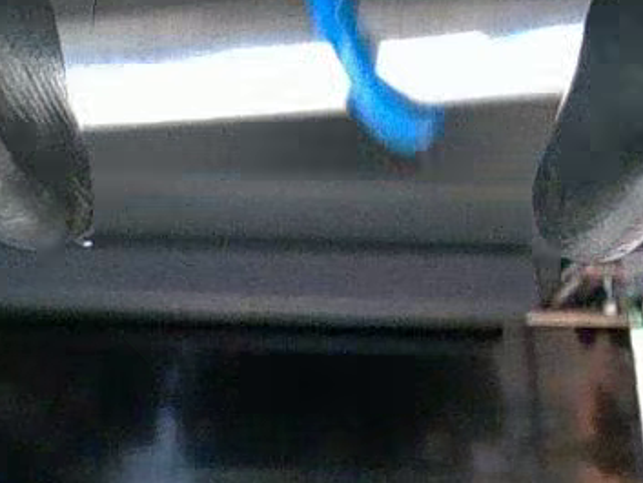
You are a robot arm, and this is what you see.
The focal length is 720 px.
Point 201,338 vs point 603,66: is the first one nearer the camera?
no
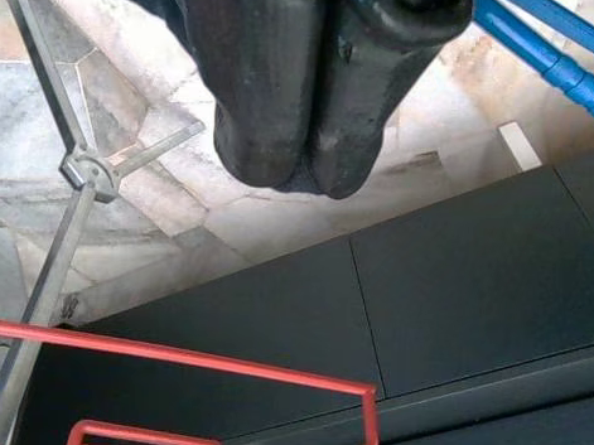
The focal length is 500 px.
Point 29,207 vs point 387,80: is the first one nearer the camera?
no
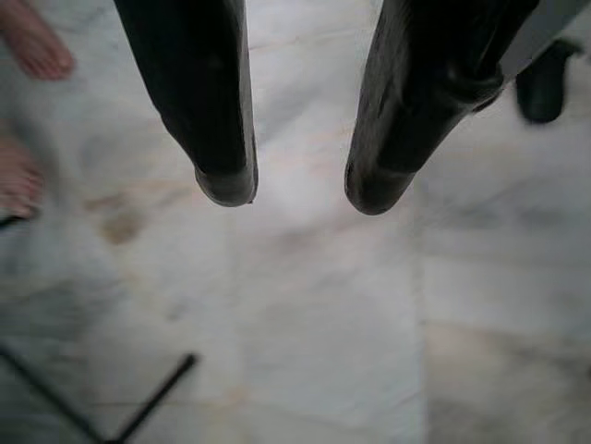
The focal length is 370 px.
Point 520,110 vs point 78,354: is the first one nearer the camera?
yes
